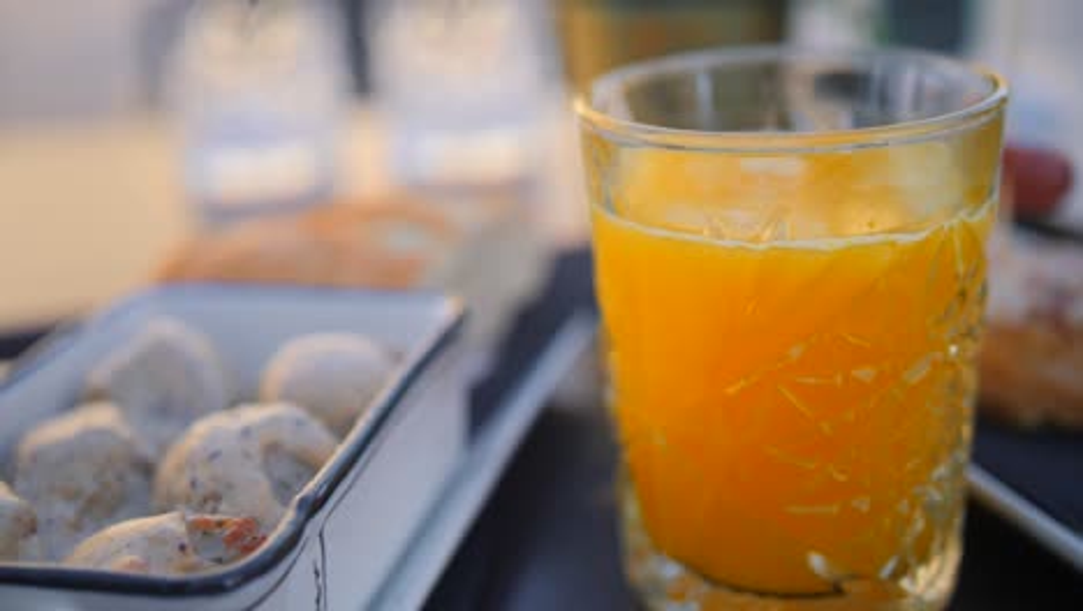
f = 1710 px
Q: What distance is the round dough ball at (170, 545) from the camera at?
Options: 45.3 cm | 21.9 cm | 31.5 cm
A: 31.5 cm
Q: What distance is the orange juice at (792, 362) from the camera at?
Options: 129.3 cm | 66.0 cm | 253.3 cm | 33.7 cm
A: 33.7 cm
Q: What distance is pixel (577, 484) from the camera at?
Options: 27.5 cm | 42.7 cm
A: 42.7 cm
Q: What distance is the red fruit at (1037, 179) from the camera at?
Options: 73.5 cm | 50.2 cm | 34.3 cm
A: 50.2 cm
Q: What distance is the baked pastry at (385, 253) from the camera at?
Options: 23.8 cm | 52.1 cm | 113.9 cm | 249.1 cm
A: 52.1 cm
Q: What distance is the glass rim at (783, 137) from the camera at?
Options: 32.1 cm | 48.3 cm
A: 32.1 cm
